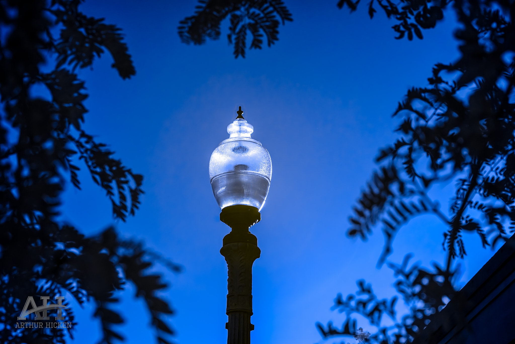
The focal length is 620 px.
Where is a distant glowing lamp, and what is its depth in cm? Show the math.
Pixel: (240, 167)
Endpoints: (240, 106), (242, 204)
Size in the image = √((242 - 240)² + (204 - 106)²) = 98 px
Real size ≈ 66.0 cm
Distance = focal length · real size / size in the image = 620 · 66.0 / 98 = 417.6 cm
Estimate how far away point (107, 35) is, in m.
2.274
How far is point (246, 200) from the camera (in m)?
4.103
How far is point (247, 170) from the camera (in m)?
4.141
